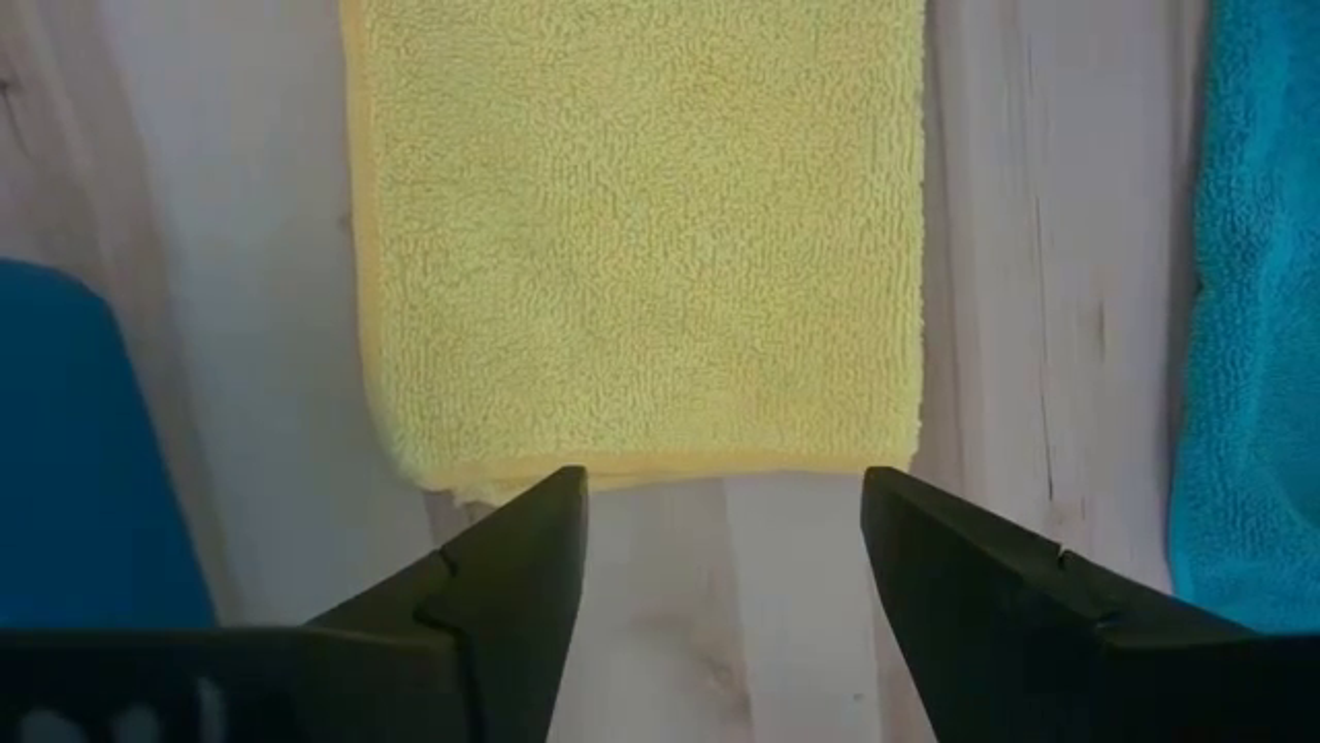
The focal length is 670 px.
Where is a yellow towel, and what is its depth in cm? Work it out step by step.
Location: (640, 157)
Edge pixels: (357, 249), (918, 249)
Size in pixels = 918 - 357 = 561 px
True size ≈ 15.7 cm
Depth = focal length × true size / size in pixels = 670 × 15.7 / 561 = 18.8 cm
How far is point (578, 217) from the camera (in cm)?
18.1
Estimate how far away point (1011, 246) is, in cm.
20.7
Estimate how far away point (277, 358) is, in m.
0.179
